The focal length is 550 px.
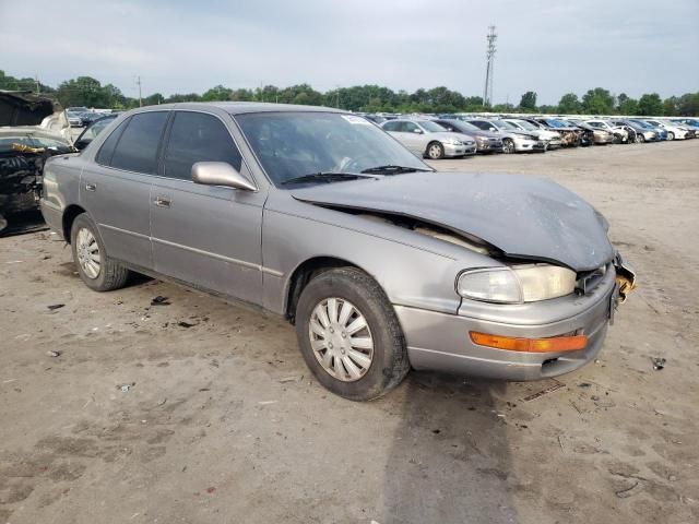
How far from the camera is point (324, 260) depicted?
3188 millimetres

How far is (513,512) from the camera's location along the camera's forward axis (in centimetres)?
231

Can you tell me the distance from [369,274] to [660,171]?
53.8ft

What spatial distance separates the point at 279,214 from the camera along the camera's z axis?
10.8 ft

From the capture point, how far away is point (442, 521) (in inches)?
88.5

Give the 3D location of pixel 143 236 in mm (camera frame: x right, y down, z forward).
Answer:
(-1577, -197, 4219)

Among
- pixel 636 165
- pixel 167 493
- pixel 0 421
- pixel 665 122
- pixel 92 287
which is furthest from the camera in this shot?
pixel 665 122

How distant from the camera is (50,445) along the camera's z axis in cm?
274

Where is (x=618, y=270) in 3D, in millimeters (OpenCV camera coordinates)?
(1726, 53, 3531)

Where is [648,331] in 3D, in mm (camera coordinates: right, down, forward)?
(2292, 532, 4227)

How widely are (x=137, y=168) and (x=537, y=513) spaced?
366 centimetres

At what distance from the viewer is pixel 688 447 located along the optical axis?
2762 millimetres

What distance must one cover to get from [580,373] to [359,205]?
1.82m

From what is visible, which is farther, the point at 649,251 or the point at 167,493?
the point at 649,251

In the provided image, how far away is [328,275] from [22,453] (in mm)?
1747

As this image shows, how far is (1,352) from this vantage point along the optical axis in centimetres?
380

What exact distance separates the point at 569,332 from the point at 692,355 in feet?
5.67

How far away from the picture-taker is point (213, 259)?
3.70 metres

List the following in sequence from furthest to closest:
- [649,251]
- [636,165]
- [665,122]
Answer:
1. [665,122]
2. [636,165]
3. [649,251]

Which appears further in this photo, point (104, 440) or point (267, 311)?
point (267, 311)

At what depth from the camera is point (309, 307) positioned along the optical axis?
3.20 m

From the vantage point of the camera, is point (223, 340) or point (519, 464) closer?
point (519, 464)

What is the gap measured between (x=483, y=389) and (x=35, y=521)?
2376 millimetres
